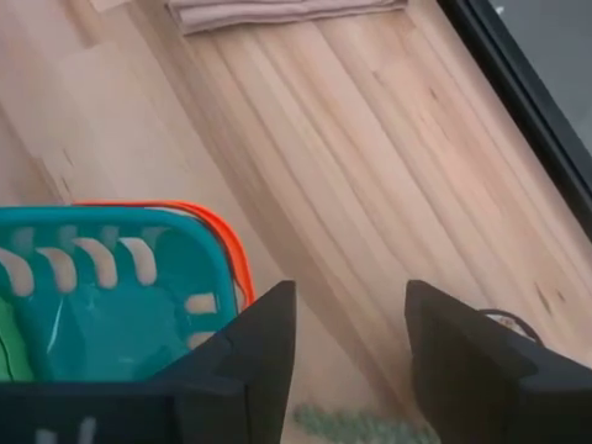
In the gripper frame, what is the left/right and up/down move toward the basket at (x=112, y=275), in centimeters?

left: 15.6 and down: 7.6

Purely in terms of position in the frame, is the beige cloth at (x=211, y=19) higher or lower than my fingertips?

higher

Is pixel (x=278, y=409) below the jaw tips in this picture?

yes

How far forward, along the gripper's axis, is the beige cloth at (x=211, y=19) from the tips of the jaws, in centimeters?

26.2

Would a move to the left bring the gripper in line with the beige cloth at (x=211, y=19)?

yes

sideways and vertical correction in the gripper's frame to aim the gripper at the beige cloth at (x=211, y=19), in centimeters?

left: 9.8 and up: 9.8

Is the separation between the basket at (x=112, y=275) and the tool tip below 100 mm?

no

